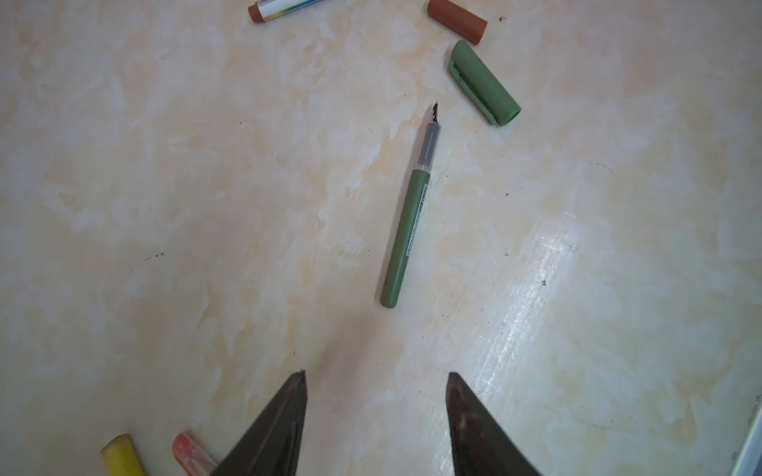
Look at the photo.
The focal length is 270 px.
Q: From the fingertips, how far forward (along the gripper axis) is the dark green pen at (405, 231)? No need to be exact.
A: That'd be 8 centimeters.
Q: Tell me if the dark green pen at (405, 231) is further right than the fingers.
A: Yes.
